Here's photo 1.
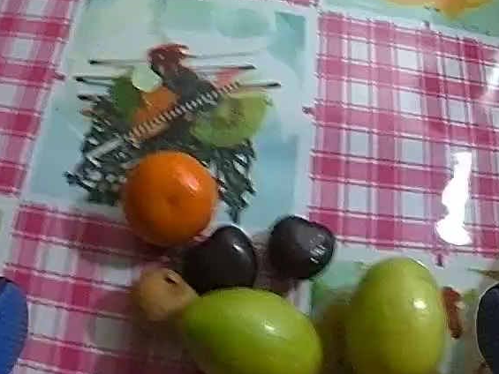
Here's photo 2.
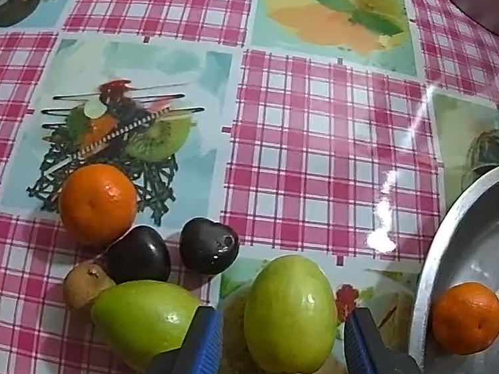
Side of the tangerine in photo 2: right.
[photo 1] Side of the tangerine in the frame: left.
